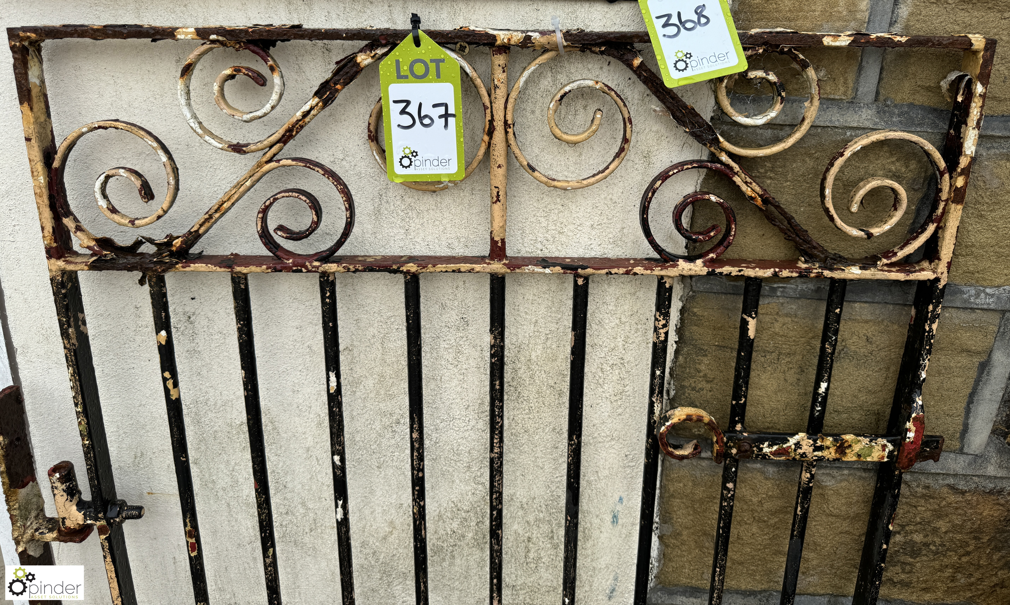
Q: Measure the width of the green lot tag @ (421, 112) from the image.
a) 66 mm
b) 101 mm
A: a
Q: Check whether the spiral scroll @ (480, 150) measures more than 200 mm from side to side.
a) Yes
b) No
A: b
Q: What's the biggest dimension of the horizontal iron rail @ (474, 38)?
a) 793 mm
b) 3385 mm
c) 1638 mm
d) 6995 mm
A: a
Q: How far does the horizontal iron rail @ (474, 38) lie from the point of view of this shot?
a) 577 mm
b) 1583 mm
c) 2624 mm
d) 956 mm
A: a
Q: How long is the green lot tag @ (421, 112) in actual size?
a) 123 mm
b) 228 mm
c) 66 mm
A: a
Q: Checking: how far is the green lot tag @ (421, 112) from my camera right now?
a) 1430 mm
b) 377 mm
c) 917 mm
d) 588 mm
A: d
